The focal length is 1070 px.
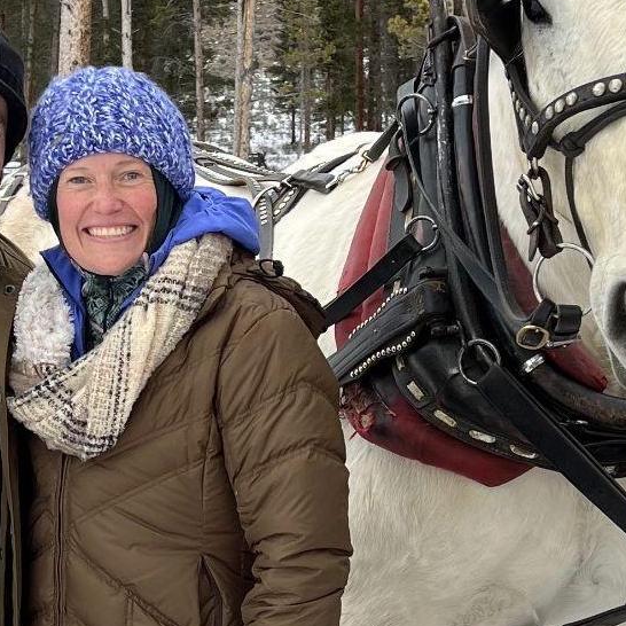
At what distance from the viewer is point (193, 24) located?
79.3 feet

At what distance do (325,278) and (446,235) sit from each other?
27.7 inches

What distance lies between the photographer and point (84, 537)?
170 centimetres

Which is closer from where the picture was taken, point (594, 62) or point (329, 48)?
point (594, 62)

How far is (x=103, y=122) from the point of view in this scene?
5.88 feet

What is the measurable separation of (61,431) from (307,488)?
1.31 feet

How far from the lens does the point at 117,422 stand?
1648mm

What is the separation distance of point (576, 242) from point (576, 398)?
0.35 metres

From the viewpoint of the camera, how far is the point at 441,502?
6.59 ft

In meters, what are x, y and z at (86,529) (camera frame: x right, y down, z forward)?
(-0.36, 0.35, 1.70)

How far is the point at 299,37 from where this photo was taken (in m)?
22.7

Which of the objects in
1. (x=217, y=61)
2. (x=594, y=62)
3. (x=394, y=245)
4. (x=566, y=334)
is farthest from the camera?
(x=217, y=61)

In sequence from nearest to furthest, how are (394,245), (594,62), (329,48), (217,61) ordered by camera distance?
(594,62), (394,245), (329,48), (217,61)

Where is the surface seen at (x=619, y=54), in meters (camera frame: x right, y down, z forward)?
(0.41, -0.35, 1.45)

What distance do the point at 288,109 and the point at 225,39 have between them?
3.60 metres

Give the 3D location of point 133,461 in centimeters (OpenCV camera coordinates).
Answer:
(-28, 24, 169)

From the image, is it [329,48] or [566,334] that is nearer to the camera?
[566,334]

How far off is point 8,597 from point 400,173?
1.16 metres

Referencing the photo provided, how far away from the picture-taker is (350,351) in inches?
80.8

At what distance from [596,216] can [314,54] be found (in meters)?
21.4

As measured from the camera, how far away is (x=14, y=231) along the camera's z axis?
403 cm

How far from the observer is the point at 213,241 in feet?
5.83

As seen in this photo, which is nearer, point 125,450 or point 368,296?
point 125,450
